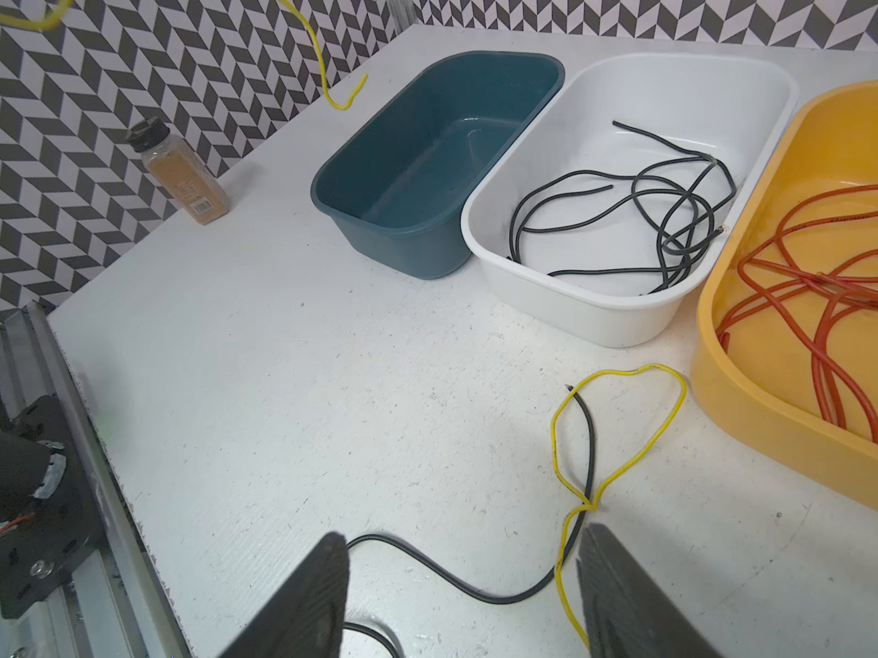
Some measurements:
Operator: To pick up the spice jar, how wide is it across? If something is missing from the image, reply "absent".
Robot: I'd estimate 0.053 m.
